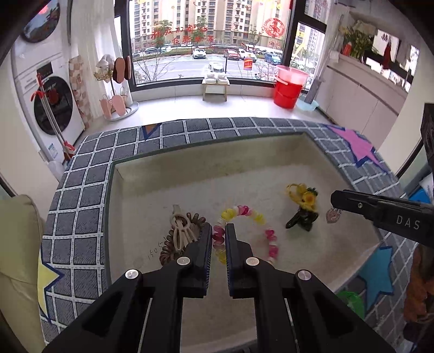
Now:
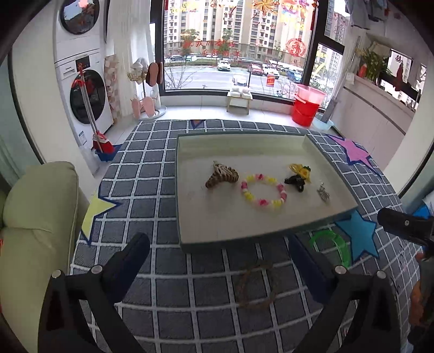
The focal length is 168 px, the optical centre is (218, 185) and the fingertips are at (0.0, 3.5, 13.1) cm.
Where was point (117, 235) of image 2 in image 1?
[69, 317]
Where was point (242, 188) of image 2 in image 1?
[216, 241]
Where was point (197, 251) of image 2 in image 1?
out of view
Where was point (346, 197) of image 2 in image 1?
[366, 231]
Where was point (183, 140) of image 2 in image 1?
[124, 167]
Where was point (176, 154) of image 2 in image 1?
[108, 198]
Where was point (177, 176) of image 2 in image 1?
[109, 239]
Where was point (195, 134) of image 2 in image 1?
[142, 155]
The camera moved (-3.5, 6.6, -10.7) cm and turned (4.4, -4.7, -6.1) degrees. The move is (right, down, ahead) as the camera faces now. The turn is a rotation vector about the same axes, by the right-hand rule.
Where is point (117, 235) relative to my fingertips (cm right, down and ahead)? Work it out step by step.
In image 1: (69, 317)
Lens distortion: too large to triangulate
Depth by eye ≈ 18.9 cm
Right of the camera ≈ -13.6 cm
Down from the camera ≈ 6.6 cm
Offset = (right, down, depth) - fingertips = (-13.6, 6.6, 18.9) - (0.0, 3.5, 13.1) = (-13.6, 3.1, 5.8) cm
Is that point where the fingertips would close? no
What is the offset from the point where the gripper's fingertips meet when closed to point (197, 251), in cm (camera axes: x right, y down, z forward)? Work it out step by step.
In image 1: out of view, so can't triangulate
Depth by eye ≈ 17.9 cm
Right of the camera ≈ -2.4 cm
Down from the camera ≈ 7.5 cm
Offset = (right, down, depth) - fingertips = (-2.4, 7.5, 17.9) - (0.0, 3.5, 13.1) = (-2.4, 4.0, 4.8) cm
Is that point where the fingertips would close? no
